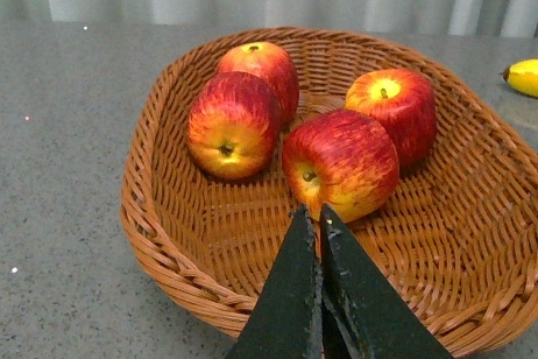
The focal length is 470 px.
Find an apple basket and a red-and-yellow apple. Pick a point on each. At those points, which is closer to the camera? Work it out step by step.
Apple basket: pixel (471, 238), depth ~ 27.5 cm
Red-and-yellow apple: pixel (264, 60), depth ~ 35.9 cm
Compare the depths: 27.5 < 35.9
Answer: apple basket
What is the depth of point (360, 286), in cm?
7.3
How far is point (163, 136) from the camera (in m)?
0.303
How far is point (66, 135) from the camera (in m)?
0.400
